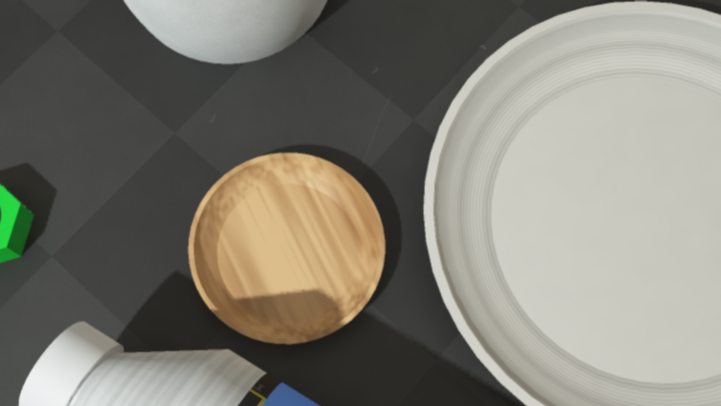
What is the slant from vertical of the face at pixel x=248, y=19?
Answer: 2 deg
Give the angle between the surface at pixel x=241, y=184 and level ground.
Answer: 45 deg
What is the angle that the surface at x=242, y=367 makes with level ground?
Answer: 69 deg
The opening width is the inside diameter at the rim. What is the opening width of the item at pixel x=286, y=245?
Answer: 6 centimetres
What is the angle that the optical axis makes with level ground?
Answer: 73 deg
